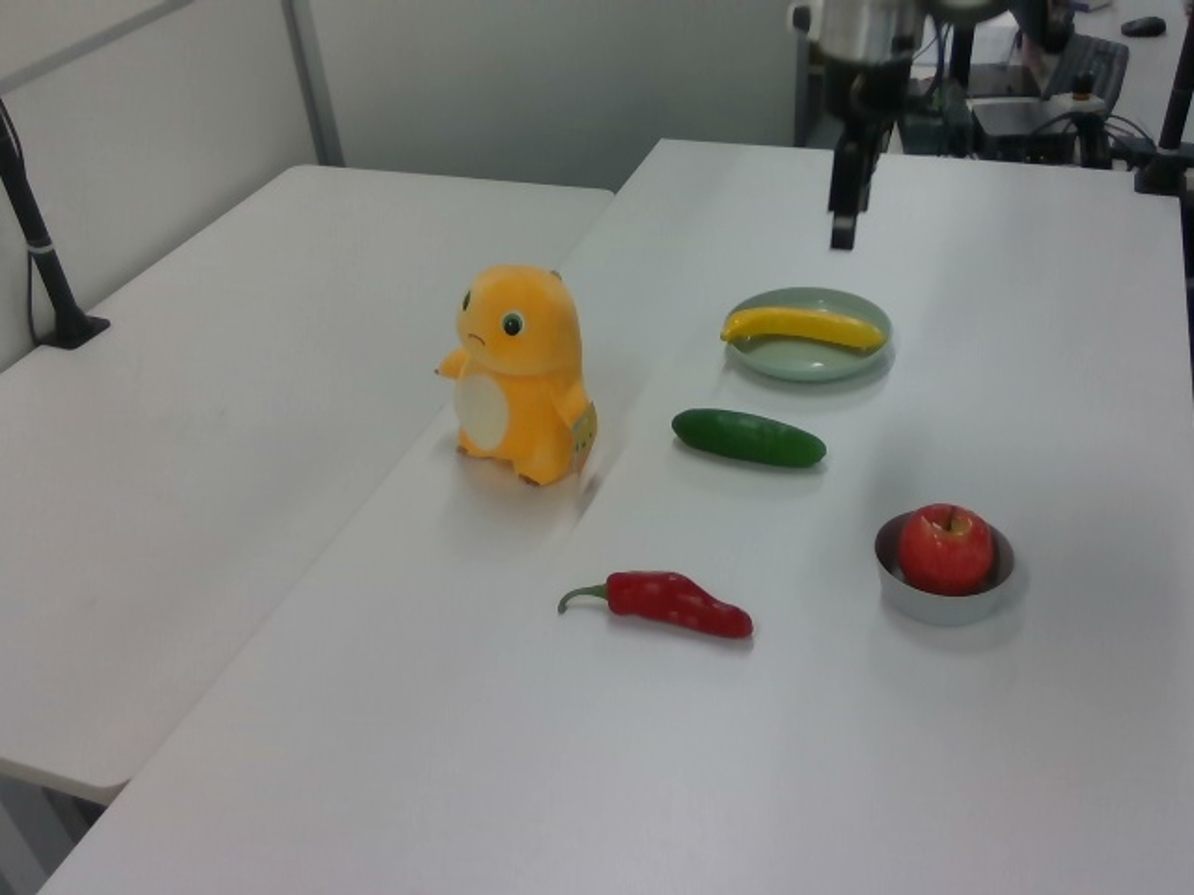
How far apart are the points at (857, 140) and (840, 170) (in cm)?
3.8
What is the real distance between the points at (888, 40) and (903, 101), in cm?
6.8
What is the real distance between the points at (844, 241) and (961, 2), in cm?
25.6
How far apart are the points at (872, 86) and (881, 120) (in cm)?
3.2
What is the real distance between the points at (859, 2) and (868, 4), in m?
0.008
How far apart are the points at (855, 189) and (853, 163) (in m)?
0.02
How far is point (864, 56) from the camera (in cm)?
96.2
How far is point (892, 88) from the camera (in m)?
0.98
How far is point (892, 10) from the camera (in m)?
0.94
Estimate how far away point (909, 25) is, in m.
0.95
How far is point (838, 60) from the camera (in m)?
1.01
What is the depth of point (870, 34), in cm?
95.0
